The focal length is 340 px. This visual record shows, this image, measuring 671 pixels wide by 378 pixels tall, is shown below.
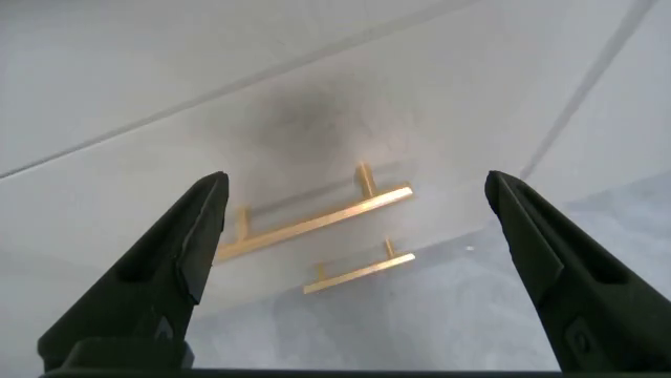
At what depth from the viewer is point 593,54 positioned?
0.661 feet

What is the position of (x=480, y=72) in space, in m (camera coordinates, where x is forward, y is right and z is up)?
(0.185, 0.080, 0.064)

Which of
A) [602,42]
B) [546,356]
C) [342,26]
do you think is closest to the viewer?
[342,26]

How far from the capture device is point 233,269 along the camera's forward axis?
34.1 centimetres

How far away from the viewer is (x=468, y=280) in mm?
622

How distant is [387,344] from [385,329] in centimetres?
2.7

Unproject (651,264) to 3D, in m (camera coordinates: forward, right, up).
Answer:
(0.564, 0.528, -0.122)

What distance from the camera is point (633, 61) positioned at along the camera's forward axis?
0.727 feet

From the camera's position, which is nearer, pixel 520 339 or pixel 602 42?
pixel 602 42

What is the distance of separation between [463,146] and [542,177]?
0.571 feet

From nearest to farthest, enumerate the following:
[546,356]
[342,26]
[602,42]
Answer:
1. [342,26]
2. [602,42]
3. [546,356]

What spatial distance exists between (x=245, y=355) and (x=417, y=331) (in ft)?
1.134

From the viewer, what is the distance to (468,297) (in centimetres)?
61.3

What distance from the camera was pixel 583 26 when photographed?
0.178 meters

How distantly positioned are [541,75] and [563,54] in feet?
0.049

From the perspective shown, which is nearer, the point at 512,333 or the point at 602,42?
the point at 602,42

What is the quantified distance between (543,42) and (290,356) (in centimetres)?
66.3

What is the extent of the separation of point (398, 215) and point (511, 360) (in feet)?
1.337

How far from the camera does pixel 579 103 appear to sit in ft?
0.816

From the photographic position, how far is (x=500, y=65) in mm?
184

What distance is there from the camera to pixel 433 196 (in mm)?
319

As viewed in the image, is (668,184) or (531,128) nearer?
(531,128)

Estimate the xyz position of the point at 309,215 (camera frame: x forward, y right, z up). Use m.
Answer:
(0.280, -0.020, -0.021)
